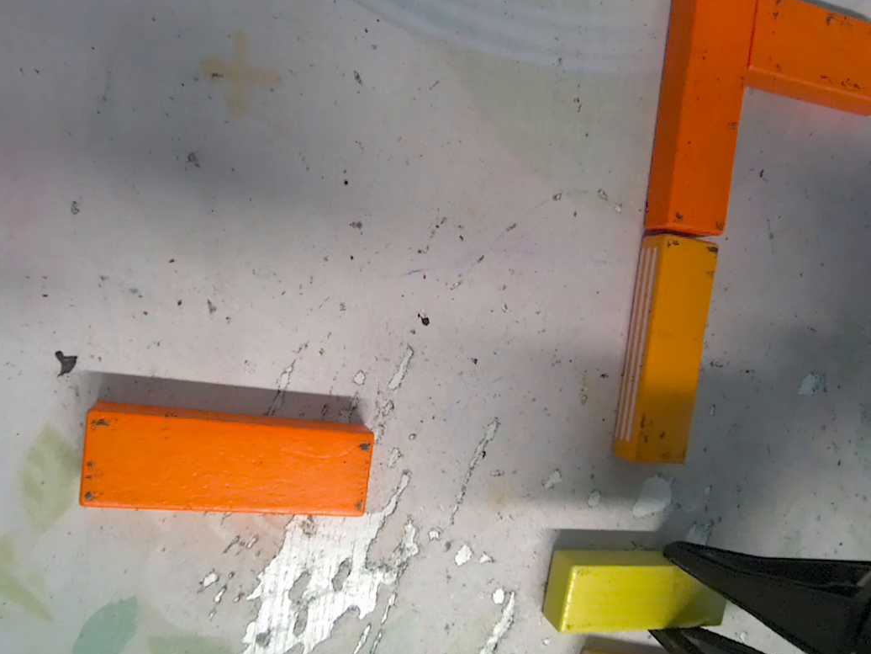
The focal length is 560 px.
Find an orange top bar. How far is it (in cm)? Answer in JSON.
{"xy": [827, 61], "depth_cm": 23.4}
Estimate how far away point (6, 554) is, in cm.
17.8
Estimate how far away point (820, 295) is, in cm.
27.0
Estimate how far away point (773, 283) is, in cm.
25.9
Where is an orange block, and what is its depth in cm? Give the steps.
Position in the image: (166, 460)
Edge pixels: (85, 453), (368, 478)
Size in the image = √((368 - 85)² + (478 - 453)²) = 284 px
True size ≈ 8.7 cm
Depth = focal length · true size / size in the image = 560 · 8.7 / 284 = 17.2 cm
